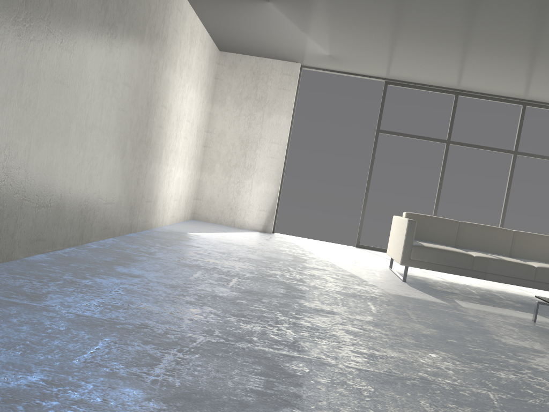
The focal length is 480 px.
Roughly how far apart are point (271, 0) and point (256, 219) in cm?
317

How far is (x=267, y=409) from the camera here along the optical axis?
1.47 meters

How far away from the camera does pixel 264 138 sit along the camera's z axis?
6.93 m

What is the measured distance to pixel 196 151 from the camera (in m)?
6.60

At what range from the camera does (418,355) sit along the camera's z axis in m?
2.27

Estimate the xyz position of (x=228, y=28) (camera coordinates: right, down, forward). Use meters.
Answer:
(-0.57, -2.18, 5.82)

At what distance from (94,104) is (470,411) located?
9.94ft

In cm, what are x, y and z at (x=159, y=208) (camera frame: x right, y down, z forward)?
(-130, 3, 538)

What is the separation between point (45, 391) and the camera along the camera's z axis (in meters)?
1.35

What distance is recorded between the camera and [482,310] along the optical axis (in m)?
3.73

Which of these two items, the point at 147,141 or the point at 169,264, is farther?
the point at 147,141

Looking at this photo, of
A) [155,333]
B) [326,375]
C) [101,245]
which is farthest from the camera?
[101,245]

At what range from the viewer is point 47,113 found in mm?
2870

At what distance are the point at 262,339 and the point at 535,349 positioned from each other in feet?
5.65

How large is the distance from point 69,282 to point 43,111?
1.05m

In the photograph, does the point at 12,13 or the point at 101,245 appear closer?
the point at 12,13

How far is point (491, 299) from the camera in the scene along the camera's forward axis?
14.2ft

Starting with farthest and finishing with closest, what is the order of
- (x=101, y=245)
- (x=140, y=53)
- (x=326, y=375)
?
1. (x=140, y=53)
2. (x=101, y=245)
3. (x=326, y=375)

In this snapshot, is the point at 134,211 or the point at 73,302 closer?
the point at 73,302

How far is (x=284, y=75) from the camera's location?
22.6 feet

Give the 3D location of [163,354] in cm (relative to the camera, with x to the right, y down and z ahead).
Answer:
(-41, 55, 176)

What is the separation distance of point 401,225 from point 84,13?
3327 mm

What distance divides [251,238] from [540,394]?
162 inches
